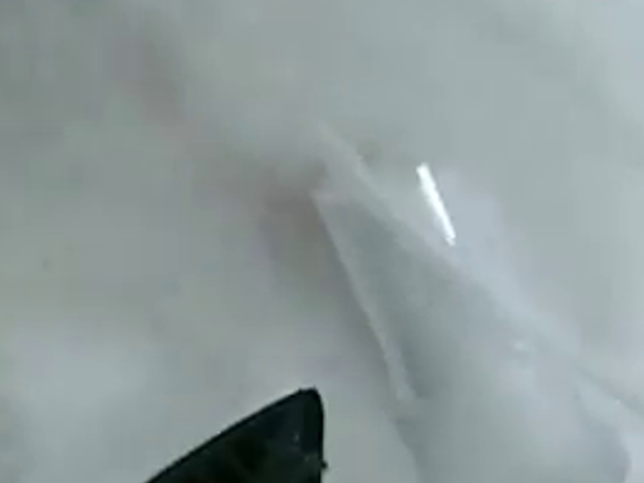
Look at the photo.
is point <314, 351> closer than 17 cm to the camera yes
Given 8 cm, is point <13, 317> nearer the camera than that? no
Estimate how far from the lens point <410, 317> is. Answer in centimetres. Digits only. 12.5
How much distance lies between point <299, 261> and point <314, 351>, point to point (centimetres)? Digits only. 1.1
